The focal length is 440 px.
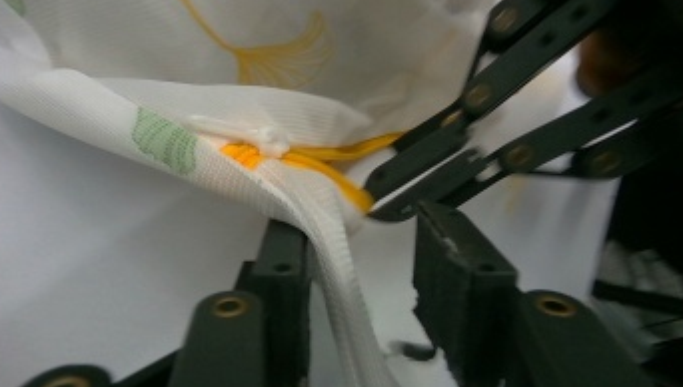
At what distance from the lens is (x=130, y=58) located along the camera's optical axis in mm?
116

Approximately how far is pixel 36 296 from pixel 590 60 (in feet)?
0.601

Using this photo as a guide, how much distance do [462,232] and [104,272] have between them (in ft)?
0.337

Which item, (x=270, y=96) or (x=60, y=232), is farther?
(x=60, y=232)

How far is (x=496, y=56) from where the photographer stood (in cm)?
14.1

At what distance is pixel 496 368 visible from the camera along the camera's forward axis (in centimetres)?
7.3

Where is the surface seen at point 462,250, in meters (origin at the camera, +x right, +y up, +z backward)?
(0.022, -0.011, -0.080)

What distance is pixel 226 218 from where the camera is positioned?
15.2 centimetres

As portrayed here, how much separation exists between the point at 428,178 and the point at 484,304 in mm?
64

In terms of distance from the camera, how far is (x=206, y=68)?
0.143m

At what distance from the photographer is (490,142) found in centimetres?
24.9

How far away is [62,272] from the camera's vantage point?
12.0 cm

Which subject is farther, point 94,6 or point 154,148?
point 94,6

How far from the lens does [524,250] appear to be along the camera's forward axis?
21.9cm

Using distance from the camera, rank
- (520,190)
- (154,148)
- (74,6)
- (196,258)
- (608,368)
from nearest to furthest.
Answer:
(608,368) → (154,148) → (74,6) → (196,258) → (520,190)

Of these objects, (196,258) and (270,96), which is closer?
(270,96)

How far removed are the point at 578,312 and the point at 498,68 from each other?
0.084m

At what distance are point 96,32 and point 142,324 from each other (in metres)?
0.081

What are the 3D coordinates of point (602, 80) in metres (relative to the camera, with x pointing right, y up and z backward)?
(0.085, 0.037, -0.145)

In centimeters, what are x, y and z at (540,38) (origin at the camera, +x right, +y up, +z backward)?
(5.7, 4.4, -12.6)

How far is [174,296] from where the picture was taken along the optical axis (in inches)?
5.14

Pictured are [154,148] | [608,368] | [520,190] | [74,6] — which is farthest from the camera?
[520,190]

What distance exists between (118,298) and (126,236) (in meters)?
0.020
